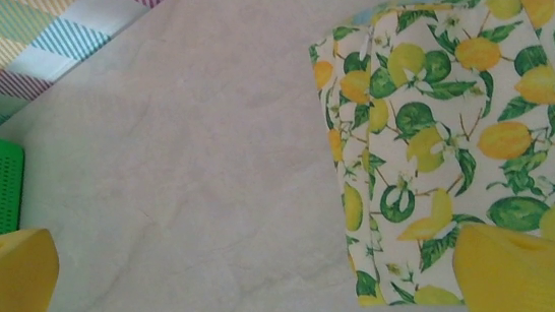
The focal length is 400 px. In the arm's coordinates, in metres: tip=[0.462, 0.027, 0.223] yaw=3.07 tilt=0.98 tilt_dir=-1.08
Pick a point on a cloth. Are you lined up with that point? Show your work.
Cloth: at (449, 96)
Where the gripper would land if it went straight down: (429, 237)
Gap right in the image ≈ 0.018 m
Gap up in the image ≈ 0.072 m
Image right, in the arm's axes = (cos(yaw), sin(yaw)) = (cos(3.07), sin(3.07)) = (-0.997, 0.072)
Image up, in the arm's axes = (-sin(yaw), cos(yaw)) = (-0.072, -0.997)
Move = gap right * image right + gap up * image up = 0.018 * (-0.997, 0.072) + 0.072 * (-0.072, -0.997) = (-0.023, -0.070) m
Goal = tip + move = (0.462, 0.027) + (-0.023, -0.070) = (0.439, -0.043) m
Distance to move = sqrt((-0.023)^2 + (-0.070)^2) = 0.074 m
Lined up (within 0.02 m)? 0.074 >= 0.02, so no
